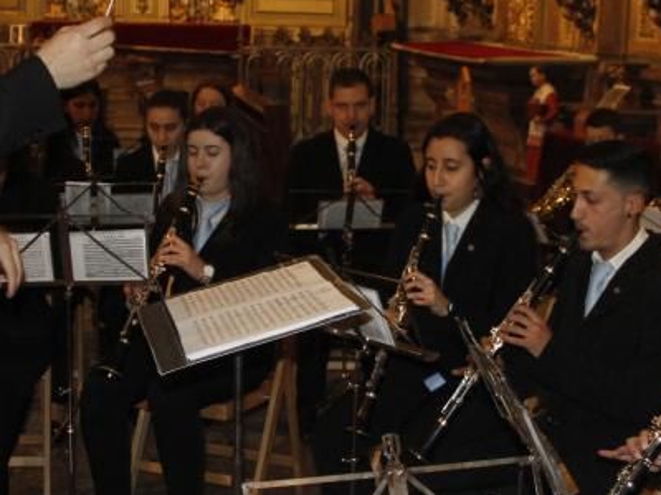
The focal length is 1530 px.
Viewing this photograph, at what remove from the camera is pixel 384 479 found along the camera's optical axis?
9.16 ft

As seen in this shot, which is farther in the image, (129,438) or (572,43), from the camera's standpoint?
(572,43)

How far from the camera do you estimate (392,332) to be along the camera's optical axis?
3609 millimetres

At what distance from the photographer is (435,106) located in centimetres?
1383

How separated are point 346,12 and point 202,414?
33.2 feet

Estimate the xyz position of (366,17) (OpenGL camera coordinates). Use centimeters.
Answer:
(35, 227, -1504)

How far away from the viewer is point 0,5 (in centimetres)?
1440

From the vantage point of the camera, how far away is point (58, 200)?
5276 mm

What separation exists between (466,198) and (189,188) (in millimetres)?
1037

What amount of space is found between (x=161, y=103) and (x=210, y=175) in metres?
1.45

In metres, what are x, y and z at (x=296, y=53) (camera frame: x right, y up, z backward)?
(-0.31, 1.77, -13.95)

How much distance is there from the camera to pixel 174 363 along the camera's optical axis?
9.78 feet

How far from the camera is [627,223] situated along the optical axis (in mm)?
4294

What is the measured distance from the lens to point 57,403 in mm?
6518

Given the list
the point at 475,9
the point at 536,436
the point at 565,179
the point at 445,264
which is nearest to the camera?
the point at 536,436

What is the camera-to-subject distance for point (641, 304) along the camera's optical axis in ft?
13.6

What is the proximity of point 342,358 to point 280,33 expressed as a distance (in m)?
7.46

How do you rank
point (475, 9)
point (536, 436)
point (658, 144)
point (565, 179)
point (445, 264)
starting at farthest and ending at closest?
1. point (475, 9)
2. point (658, 144)
3. point (565, 179)
4. point (445, 264)
5. point (536, 436)

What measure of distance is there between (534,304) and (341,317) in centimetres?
177

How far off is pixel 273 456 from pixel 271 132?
3559 mm

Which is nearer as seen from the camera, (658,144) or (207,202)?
(207,202)

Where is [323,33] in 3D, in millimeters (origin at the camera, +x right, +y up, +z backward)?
(-70, 2070, -14796)

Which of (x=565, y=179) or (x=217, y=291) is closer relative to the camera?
(x=217, y=291)
